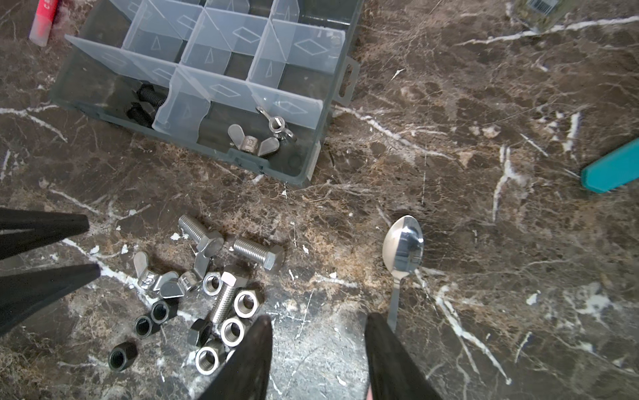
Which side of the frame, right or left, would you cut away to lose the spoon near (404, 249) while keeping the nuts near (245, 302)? right
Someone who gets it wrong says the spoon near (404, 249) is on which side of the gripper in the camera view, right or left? left
